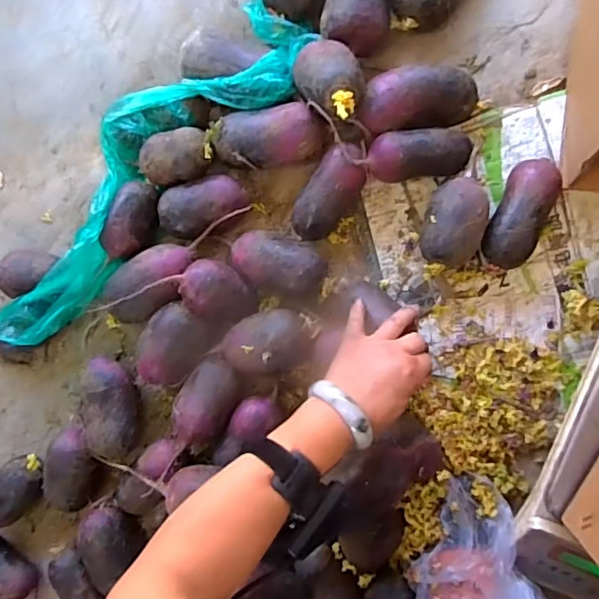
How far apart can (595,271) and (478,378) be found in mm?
166

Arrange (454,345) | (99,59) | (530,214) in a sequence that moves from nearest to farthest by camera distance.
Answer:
1. (530,214)
2. (454,345)
3. (99,59)

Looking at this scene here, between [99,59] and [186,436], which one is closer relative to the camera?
[186,436]

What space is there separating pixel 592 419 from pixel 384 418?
18.8 cm

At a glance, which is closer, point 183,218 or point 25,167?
point 183,218

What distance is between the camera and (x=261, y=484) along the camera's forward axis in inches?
15.80

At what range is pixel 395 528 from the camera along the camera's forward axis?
1.837 ft

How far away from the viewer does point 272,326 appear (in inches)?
22.14

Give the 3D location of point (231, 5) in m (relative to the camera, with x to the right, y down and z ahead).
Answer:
(-0.081, -0.348, 0.649)

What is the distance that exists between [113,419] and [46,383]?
0.432 feet

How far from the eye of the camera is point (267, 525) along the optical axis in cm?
40.1

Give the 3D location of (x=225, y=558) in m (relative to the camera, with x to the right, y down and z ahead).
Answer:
(-0.051, 0.180, 0.368)

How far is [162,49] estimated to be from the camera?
66.2 cm

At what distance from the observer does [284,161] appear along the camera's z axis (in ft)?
1.927

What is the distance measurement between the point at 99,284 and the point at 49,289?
5.5 cm

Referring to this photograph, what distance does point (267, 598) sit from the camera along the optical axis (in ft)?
1.699

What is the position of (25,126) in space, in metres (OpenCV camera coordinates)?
(-0.347, -0.219, 0.689)

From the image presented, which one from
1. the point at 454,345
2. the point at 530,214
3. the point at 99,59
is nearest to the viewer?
the point at 530,214

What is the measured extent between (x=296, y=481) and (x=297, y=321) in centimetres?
19.5

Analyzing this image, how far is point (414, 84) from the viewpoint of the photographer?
0.547 meters

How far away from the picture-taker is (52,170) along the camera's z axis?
0.687 m

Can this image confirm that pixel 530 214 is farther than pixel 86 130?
No

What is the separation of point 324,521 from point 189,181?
0.379m
